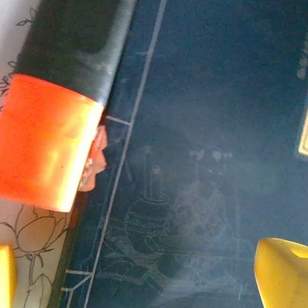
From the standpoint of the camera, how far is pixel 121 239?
10.5 cm

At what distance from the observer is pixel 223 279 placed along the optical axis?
0.408 feet

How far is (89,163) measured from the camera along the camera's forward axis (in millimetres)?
95

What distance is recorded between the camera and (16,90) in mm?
79

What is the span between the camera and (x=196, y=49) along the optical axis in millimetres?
111

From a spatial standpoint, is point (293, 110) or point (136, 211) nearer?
point (136, 211)

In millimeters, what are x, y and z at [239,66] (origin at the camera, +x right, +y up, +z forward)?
(33, 33, 120)

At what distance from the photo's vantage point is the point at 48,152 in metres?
0.081

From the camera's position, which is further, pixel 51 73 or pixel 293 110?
pixel 293 110

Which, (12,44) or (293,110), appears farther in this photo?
(293,110)

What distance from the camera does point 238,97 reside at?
0.121 m

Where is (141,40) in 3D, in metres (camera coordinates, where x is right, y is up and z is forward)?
(-0.004, 0.037, 0.100)

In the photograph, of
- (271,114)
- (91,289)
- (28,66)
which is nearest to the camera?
(28,66)

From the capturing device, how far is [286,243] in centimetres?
9.1

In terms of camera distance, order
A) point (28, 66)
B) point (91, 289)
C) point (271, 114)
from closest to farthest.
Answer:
point (28, 66) → point (91, 289) → point (271, 114)

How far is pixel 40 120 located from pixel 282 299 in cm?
7.8

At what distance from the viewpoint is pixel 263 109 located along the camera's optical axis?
0.417ft

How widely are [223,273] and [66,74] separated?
0.094 meters

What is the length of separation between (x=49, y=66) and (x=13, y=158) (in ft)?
0.085

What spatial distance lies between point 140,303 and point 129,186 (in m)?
0.043

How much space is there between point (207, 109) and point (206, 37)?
0.026 m

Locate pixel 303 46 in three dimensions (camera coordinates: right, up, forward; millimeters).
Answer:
(62, 45, 133)

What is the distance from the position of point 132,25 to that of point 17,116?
4.6 centimetres
